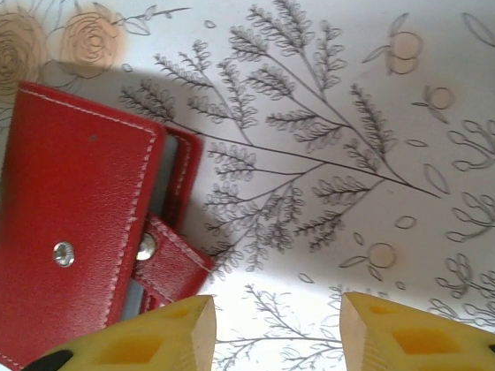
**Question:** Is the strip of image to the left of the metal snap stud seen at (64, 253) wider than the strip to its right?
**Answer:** no

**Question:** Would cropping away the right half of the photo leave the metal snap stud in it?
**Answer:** yes

